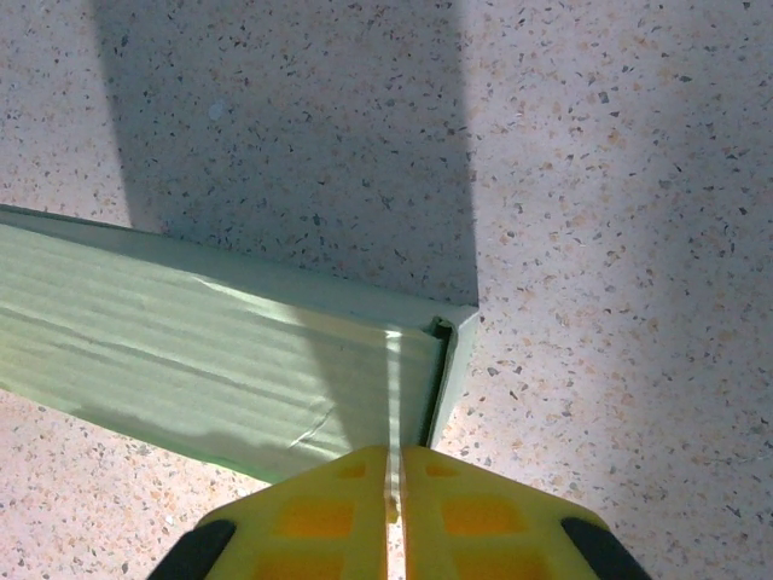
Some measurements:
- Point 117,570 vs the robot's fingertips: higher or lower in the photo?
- lower
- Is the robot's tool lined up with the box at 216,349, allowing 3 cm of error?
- no
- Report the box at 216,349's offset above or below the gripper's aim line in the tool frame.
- up 2.1 cm
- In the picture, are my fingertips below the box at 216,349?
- yes
